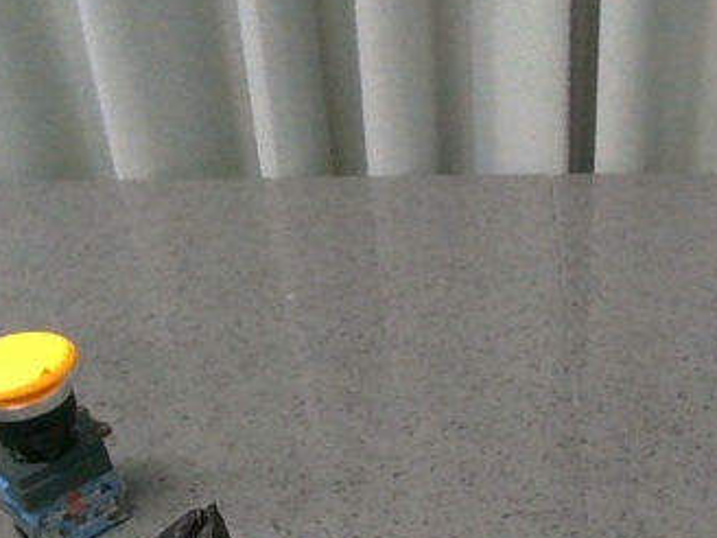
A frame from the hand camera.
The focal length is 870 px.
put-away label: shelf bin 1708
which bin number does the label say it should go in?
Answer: it should go in bin 1708.
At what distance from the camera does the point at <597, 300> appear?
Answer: roughly 46.7 cm
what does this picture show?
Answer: a push button with a yellow-orange mushroom-shaped top sits on a speckled grey surface in front of a pale curtain.
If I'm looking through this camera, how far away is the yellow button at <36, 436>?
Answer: roughly 30.6 cm
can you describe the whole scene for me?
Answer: a shiny, speckled grey surface fills most of the view, with pale hanging folds of curtain behind it. at the lower left there's a push button with a yellow-orange top and a dark and blue base, and a small dark tip pokes in at the bottom edge. the rest of the surface is mostly bare.
